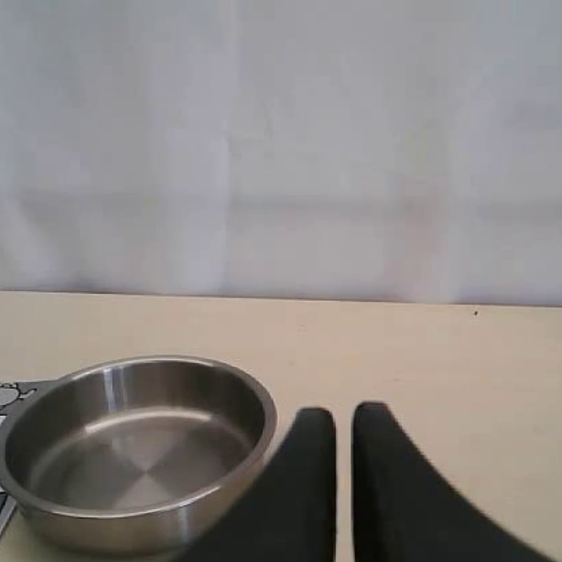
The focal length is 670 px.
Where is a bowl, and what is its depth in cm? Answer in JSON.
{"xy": [123, 459], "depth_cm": 47.7}
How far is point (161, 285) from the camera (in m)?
0.739
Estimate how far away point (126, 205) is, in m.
0.691
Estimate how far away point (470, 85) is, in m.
0.619
